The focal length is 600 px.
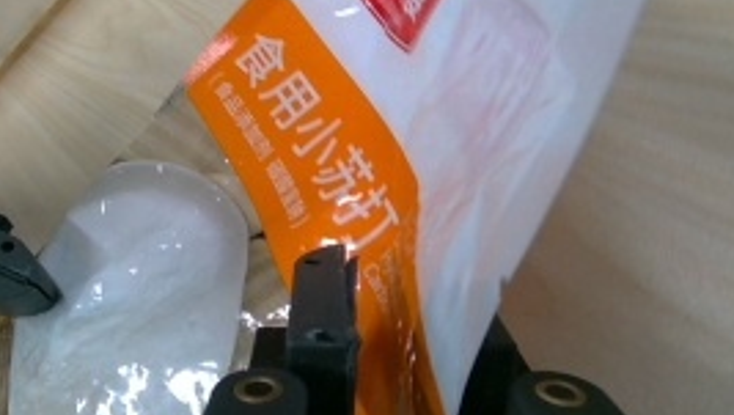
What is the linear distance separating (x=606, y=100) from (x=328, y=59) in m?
0.066

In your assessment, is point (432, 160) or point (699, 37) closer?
point (432, 160)

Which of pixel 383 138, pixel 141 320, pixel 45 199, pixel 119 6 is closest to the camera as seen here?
pixel 383 138

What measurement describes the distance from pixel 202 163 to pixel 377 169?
0.209 ft

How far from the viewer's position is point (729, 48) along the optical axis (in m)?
0.141

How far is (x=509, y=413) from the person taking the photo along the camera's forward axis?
6.8cm

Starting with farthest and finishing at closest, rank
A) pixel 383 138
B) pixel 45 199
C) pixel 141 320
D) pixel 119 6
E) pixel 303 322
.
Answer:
pixel 119 6
pixel 45 199
pixel 141 320
pixel 383 138
pixel 303 322

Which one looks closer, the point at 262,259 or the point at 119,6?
the point at 262,259

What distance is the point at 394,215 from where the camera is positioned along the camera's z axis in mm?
96

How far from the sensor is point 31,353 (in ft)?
0.468

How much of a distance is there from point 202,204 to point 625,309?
9.6 cm

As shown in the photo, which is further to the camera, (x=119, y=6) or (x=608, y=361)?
(x=119, y=6)

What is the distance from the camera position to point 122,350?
129mm

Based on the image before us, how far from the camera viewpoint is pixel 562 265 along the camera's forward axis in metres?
0.131

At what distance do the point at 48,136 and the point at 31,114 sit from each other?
0.096 ft

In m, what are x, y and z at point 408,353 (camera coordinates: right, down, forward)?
(0.006, 0.020, 0.082)

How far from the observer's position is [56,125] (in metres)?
0.263

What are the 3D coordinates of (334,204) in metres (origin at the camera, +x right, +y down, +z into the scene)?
(-0.007, 0.000, 0.119)

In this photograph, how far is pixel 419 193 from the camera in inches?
3.69

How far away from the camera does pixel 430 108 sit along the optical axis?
99 millimetres

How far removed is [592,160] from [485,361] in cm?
8.1

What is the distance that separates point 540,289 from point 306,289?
0.065 metres

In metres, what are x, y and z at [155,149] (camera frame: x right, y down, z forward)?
(-0.057, -0.016, 0.159)
